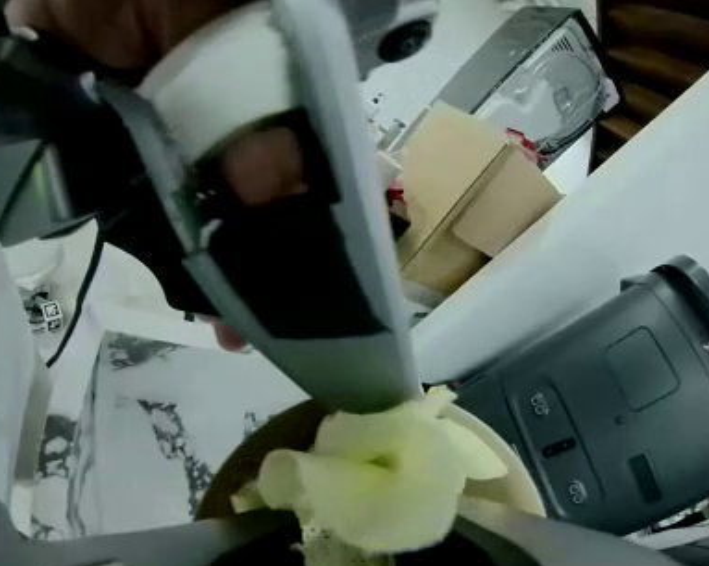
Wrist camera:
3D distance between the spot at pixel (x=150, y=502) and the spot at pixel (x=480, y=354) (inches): 38.6
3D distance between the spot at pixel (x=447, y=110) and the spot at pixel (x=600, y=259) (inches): 26.3
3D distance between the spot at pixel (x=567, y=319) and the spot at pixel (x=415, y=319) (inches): 25.8
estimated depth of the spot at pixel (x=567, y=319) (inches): 31.8
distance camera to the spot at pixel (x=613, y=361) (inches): 17.6
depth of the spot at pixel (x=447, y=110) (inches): 33.8
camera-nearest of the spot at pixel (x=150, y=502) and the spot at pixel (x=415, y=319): spot at pixel (x=150, y=502)
